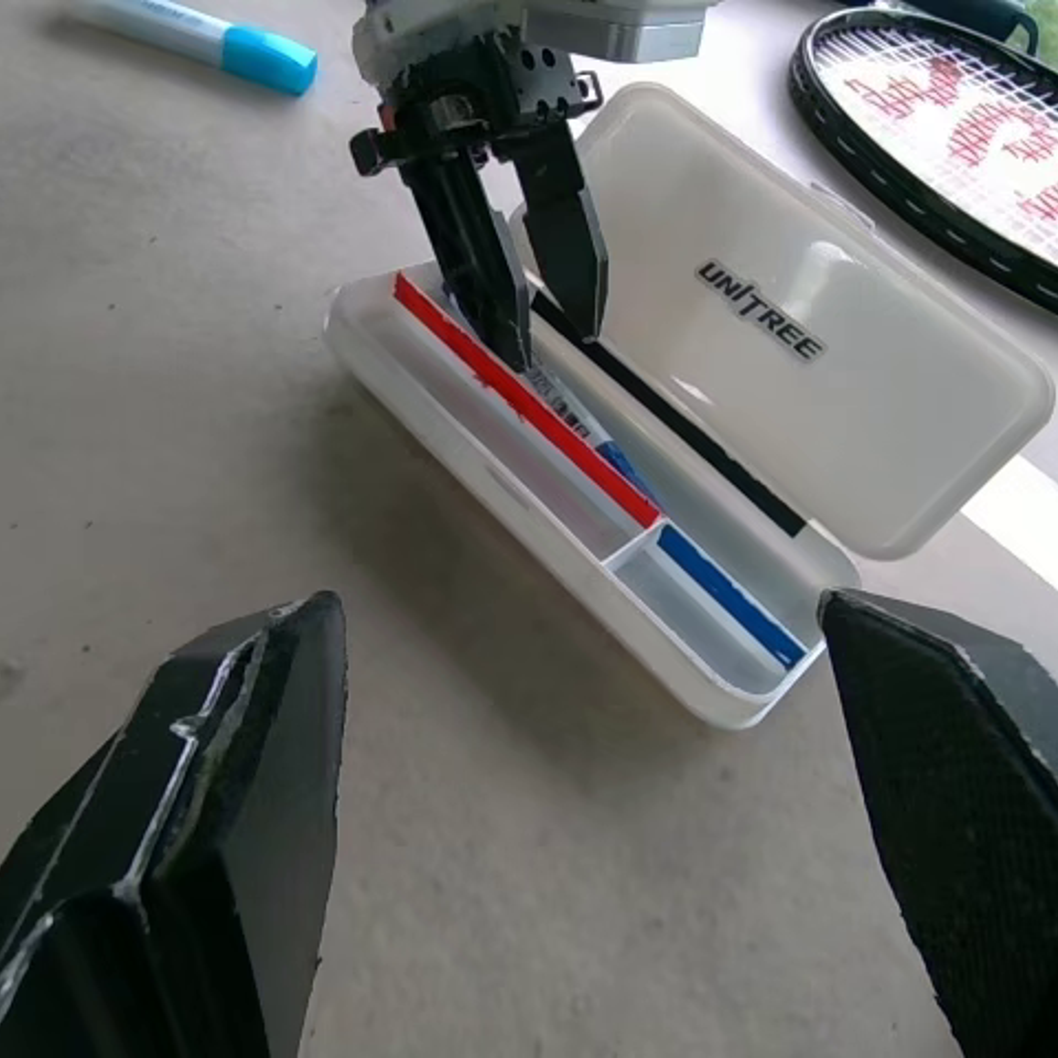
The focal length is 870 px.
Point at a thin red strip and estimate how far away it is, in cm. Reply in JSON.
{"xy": [481, 362], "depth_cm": 29.3}
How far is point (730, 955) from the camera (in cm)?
21.5
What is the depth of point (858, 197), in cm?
48.3
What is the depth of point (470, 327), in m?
0.299
